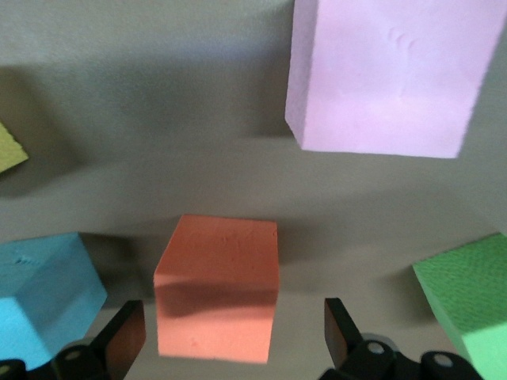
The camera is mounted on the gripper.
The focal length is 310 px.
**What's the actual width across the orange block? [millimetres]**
Around 60 mm, I'd say.

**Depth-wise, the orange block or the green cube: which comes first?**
The orange block.

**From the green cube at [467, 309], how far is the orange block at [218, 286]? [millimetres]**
I'd say 142 mm.

